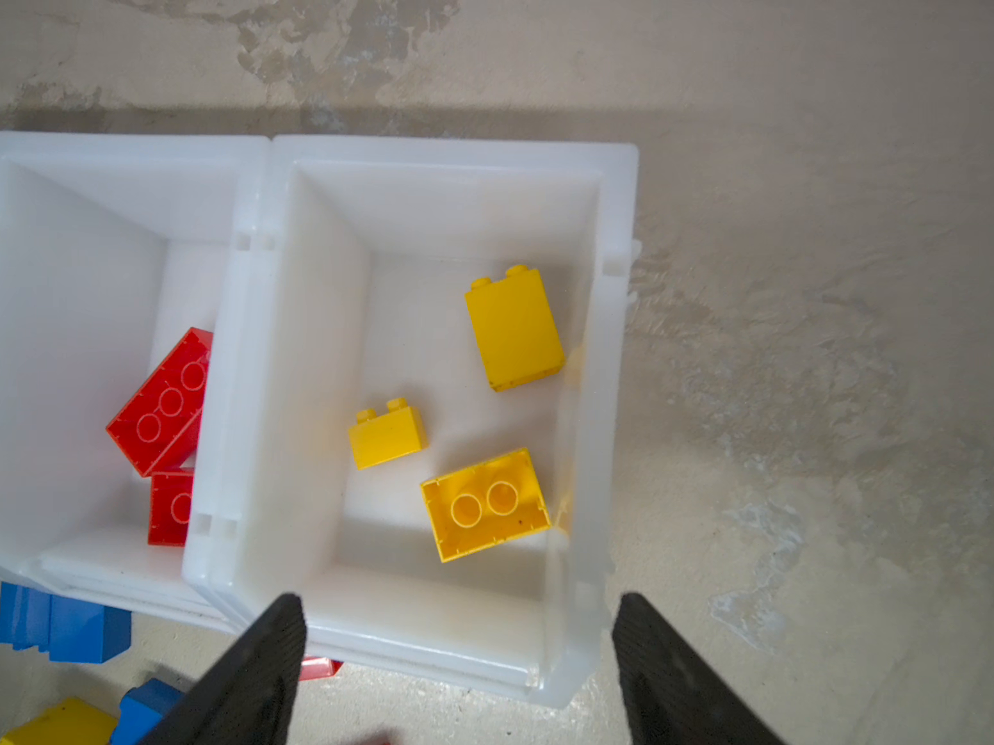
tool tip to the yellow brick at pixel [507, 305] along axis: 107 millimetres.
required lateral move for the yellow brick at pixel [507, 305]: Right.
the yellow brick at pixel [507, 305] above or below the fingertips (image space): Above.
